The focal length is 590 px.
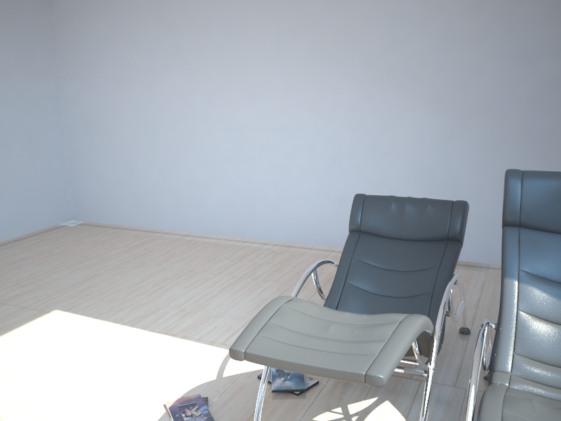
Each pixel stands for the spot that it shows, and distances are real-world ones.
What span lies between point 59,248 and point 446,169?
4.00 metres

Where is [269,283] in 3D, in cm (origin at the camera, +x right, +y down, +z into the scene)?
(-9, 62, 508)

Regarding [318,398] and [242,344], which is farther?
[318,398]

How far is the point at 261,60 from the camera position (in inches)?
232

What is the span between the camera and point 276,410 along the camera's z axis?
3139mm

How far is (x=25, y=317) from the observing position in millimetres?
4427

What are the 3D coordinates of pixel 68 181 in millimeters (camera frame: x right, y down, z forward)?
(-2565, -353, 7205)

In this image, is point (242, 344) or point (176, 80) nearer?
point (242, 344)

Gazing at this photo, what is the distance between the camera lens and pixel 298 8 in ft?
18.4

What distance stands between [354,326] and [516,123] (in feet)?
10.9

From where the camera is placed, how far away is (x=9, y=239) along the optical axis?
6469 mm

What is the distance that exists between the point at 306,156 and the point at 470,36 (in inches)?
74.1

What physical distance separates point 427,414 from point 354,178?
3.42 meters

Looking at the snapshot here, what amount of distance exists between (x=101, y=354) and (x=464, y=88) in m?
3.67

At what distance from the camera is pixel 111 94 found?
22.0ft

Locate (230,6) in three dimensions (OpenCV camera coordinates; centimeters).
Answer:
(-50, -204, 589)

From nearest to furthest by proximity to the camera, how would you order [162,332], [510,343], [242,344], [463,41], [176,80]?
1. [242,344]
2. [510,343]
3. [162,332]
4. [463,41]
5. [176,80]

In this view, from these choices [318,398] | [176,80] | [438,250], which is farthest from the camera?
[176,80]

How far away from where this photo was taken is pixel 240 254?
5.94 m

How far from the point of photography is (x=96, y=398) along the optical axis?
328 centimetres

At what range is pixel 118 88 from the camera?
6.64 meters

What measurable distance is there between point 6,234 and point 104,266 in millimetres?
1569
